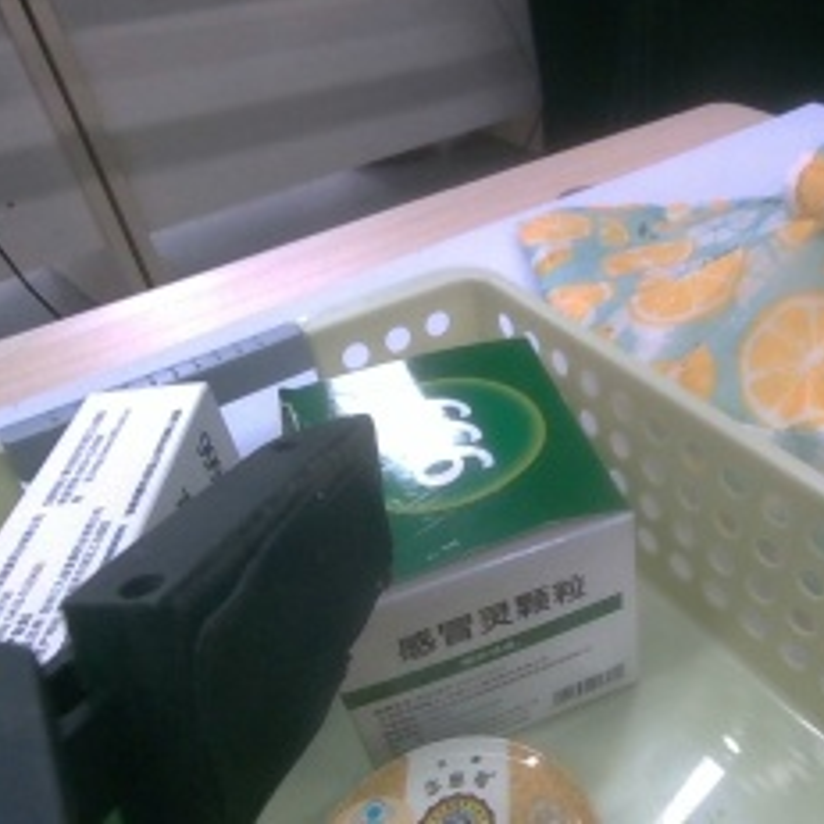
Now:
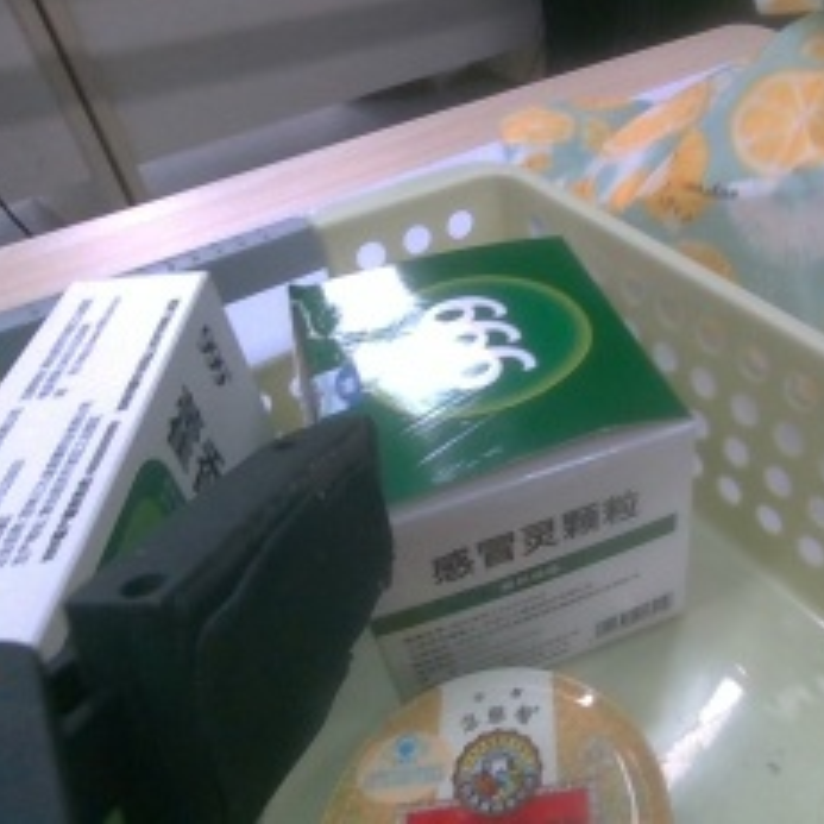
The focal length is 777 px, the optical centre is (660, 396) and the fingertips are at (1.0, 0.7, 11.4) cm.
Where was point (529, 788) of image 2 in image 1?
out of view
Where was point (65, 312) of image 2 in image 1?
[83, 423]
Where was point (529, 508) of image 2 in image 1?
[485, 592]
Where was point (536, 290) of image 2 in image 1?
[499, 391]
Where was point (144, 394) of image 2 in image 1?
[148, 499]
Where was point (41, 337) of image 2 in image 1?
[61, 446]
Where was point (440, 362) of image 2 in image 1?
[410, 461]
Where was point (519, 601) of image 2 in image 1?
[479, 674]
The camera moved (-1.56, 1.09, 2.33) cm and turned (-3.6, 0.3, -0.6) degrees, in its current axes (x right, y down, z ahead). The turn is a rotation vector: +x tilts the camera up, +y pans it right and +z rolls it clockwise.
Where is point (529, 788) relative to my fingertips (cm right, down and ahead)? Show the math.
Same point in image 1: out of view, so can't triangulate
Estimated depth ≈ 15.9 cm
Right of the camera = (x - centre x) * depth / focal length = (529 - 660) * 15.9 / 777 = -2.7 cm
Down from the camera = (y - centre y) * depth / focal length = (788 - 396) * 15.9 / 777 = 8.0 cm
Offset = (right, down, depth) - fingertips = (-2.7, 8.0, 15.9) - (1.0, 0.7, 11.4) = (-3.7, 7.3, 4.5) cm
Would the fingertips close on that exact spot? no
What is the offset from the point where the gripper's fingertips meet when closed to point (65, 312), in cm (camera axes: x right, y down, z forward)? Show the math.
Same point in image 1: (83, 423)
Lens distortion: small
With the camera's turn undone = (83, 423) rotated by (3.6, -0.3, 0.6) degrees = (77, 368)
Disparity in y = 368 - 312 = 56 px
Pixels from centre = 368 - 396 = -28 px
Depth = (focal length * move down - pixels from centre * move ahead) / disparity = (777 * 1.09 - (-28) * 2.33) / 56 = (846.93 - (-65.24)) / 56 = 912.17 / 56 = 16.3 cm
Right of the camera = (x - centre x) * depth / focal length = (65 - 660) * 16.3 / 777 = -12.5 cm
Down from the camera = (y - centre y) * depth / focal length = (312 - 396) * 16.3 / 777 = -1.8 cm
Offset = (right, down, depth) - fingertips = (-12.5, -1.8, 16.3) - (1.0, 0.7, 11.4) = (-13.5, -2.5, 4.9) cm
Would the fingertips close on that exact spot? no
